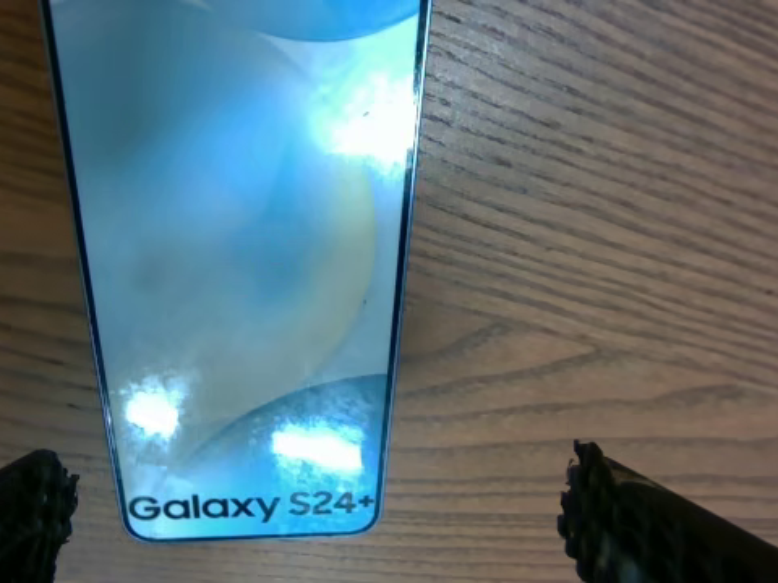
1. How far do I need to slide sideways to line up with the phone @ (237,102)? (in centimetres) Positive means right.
-1.6
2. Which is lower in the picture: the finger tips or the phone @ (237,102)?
the finger tips
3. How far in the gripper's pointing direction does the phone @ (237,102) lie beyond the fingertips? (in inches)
1.6
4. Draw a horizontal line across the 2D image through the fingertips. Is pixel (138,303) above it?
yes
